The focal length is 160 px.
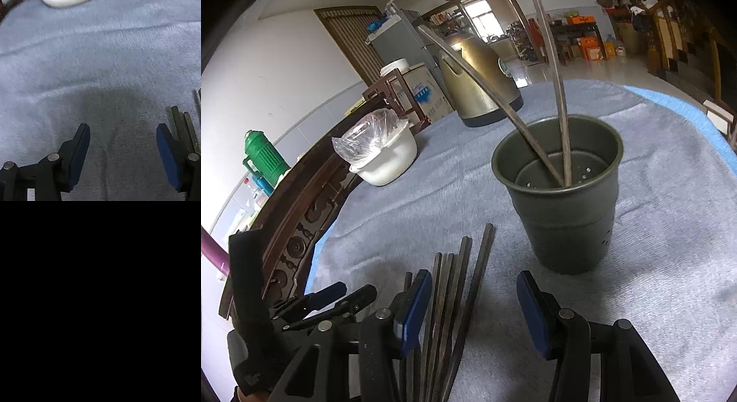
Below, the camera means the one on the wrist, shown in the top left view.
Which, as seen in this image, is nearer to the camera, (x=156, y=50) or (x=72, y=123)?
(x=72, y=123)

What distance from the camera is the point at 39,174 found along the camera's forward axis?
0.07 m

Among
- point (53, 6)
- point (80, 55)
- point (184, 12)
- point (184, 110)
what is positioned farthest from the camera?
point (53, 6)

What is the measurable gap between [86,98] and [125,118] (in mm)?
50

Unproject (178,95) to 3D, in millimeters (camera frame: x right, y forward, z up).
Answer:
(89, 164, 4)

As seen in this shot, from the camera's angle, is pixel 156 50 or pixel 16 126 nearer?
pixel 16 126

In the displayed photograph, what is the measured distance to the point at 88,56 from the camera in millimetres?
210

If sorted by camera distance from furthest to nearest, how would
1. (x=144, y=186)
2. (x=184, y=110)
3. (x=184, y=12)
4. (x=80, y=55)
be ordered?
(x=184, y=12) > (x=80, y=55) > (x=184, y=110) > (x=144, y=186)

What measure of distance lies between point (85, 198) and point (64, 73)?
0.15m

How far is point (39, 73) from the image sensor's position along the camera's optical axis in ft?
0.68

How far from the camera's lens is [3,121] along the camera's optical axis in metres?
0.18

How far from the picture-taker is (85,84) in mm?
189

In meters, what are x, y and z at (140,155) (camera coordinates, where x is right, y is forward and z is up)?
(0.037, 0.143, -0.054)

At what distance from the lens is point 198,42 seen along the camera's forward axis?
19.8 cm

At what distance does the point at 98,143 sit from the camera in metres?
0.15

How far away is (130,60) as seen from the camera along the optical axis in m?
0.20

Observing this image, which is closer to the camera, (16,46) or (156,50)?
(156,50)

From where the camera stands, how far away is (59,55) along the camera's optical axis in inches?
8.62

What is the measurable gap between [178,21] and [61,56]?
209 mm

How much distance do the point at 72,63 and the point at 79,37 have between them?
0.179ft

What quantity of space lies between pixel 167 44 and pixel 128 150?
0.523 ft

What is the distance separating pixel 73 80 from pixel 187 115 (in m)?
0.14

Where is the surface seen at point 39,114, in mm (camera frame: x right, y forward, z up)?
(-74, 179, -17)
